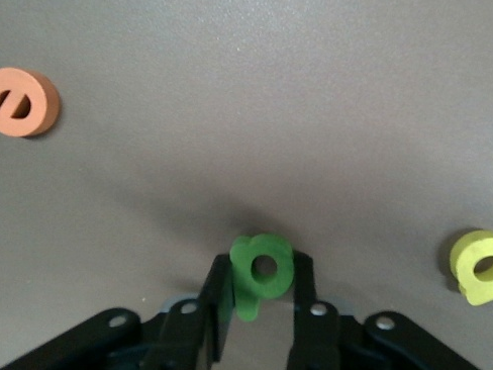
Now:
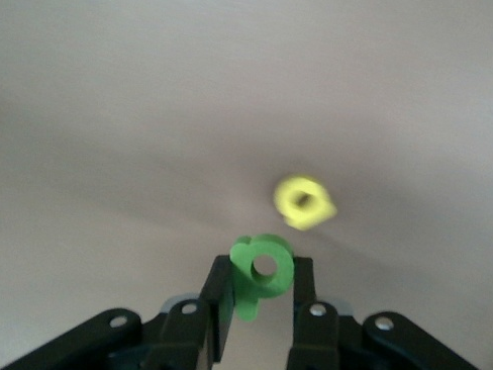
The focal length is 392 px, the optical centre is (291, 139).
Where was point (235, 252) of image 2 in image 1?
moved
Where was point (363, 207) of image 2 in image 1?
out of view
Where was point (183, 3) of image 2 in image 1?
out of view
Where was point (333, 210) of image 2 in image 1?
out of view
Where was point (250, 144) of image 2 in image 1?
[422, 184]
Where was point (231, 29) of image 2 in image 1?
[419, 26]
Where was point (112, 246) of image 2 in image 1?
hidden
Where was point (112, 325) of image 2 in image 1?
on the gripper
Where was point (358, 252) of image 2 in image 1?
out of view
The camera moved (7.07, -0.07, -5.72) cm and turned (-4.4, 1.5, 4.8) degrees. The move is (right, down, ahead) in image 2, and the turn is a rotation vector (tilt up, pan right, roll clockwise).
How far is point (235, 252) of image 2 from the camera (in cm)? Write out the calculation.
In image 1: it moved, so can't triangulate
Depth ≈ 15.0 cm
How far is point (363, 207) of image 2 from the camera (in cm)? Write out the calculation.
In image 1: out of view, so can't triangulate
Depth ≈ 22.1 cm
